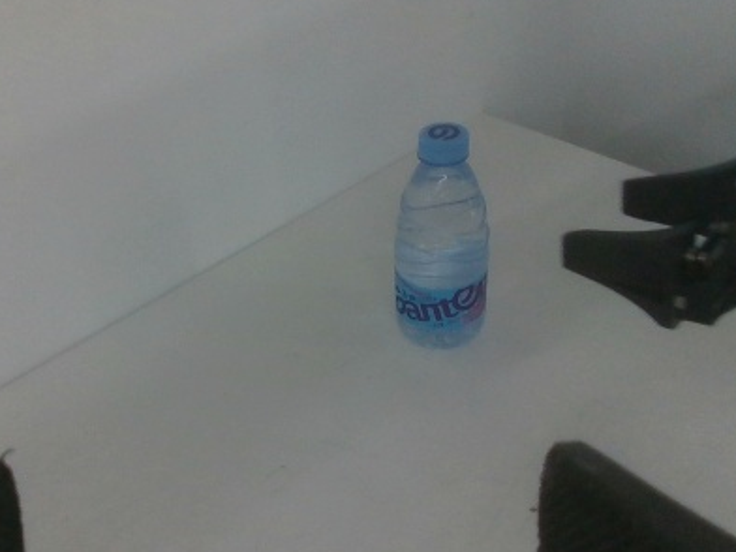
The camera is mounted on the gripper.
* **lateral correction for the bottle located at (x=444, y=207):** right
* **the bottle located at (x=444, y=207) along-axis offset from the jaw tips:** 424 millimeters
